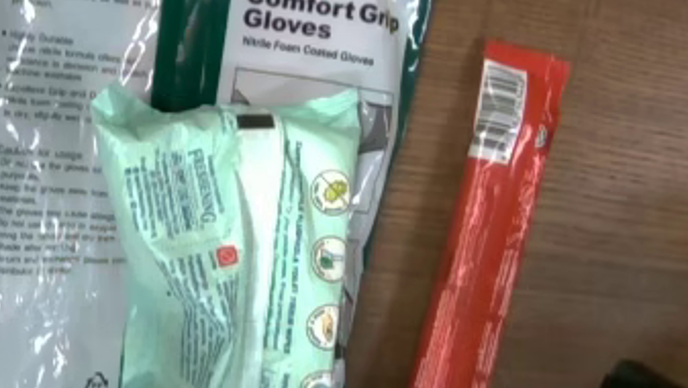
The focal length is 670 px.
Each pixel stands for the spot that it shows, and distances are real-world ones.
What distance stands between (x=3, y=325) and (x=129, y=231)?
5.5 cm

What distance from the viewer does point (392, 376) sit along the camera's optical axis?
24.4 centimetres

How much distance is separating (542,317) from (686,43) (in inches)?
4.36

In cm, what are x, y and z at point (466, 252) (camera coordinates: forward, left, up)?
(23.0, -4.0, -1.9)

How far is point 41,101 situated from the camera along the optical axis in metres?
0.18

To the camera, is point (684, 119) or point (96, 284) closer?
point (96, 284)

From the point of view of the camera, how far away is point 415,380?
0.758ft

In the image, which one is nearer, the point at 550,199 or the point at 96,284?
the point at 96,284

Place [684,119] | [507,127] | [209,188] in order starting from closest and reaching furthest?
[209,188], [507,127], [684,119]

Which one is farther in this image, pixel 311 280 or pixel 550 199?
pixel 550 199

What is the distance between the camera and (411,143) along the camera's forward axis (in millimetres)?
231

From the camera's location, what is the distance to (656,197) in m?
0.26

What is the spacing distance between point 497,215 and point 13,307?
157 mm

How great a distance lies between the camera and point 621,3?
0.796 ft

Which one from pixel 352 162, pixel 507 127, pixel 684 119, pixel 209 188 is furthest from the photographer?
pixel 684 119

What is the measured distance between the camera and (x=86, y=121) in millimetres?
185

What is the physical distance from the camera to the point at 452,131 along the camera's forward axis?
0.769 ft

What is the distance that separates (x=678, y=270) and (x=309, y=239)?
0.16 m

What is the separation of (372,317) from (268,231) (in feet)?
0.23

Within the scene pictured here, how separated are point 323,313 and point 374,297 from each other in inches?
2.05

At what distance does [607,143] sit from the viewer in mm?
250

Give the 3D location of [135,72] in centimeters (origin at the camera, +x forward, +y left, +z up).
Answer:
(18.8, 6.2, 3.6)

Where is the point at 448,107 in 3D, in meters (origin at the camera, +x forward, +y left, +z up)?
(0.232, -0.035, 0.030)
